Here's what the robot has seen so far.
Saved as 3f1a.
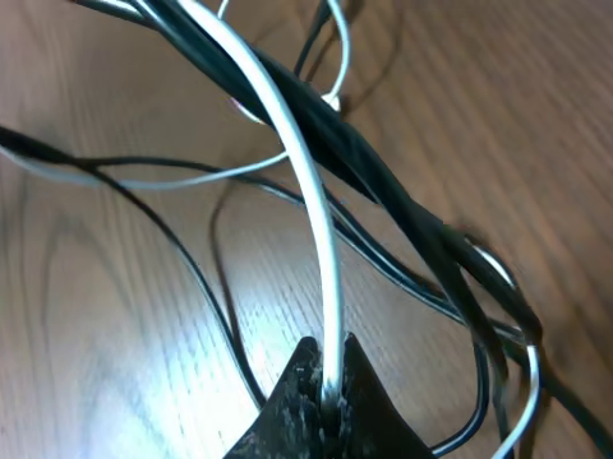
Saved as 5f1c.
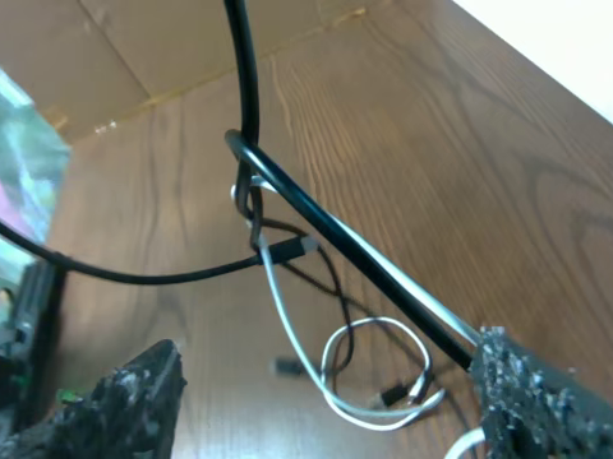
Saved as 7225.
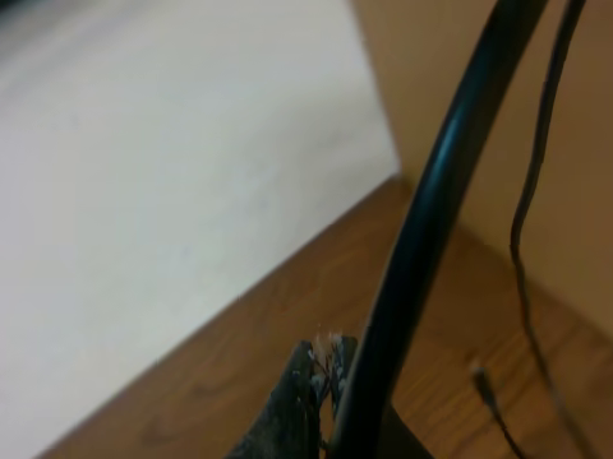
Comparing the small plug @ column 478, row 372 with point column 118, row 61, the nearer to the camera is point column 118, row 61.
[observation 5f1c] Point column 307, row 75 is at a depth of 73.8 cm.
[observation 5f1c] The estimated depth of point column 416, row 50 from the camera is 67.4 cm.
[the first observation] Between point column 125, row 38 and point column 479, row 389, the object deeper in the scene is point column 125, row 38.
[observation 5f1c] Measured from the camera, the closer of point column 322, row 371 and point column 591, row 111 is point column 322, row 371.
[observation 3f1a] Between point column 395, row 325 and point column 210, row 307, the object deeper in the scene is point column 210, row 307.
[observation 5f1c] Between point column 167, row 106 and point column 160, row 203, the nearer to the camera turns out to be point column 160, row 203.
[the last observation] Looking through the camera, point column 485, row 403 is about 40.4 cm away.
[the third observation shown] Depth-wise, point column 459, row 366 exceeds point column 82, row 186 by 5.8 cm.
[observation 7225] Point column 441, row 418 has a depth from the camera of 41.0 cm.
